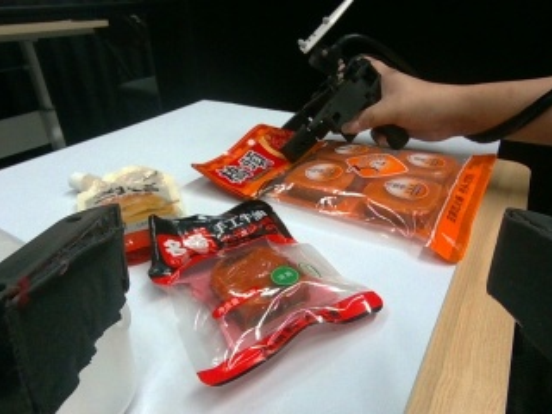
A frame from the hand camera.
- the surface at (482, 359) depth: 21 cm
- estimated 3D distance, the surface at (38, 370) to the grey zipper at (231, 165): no grey zipper visible
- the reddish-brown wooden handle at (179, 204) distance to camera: can't see any reddish-brown wooden handle
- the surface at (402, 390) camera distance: 18 cm
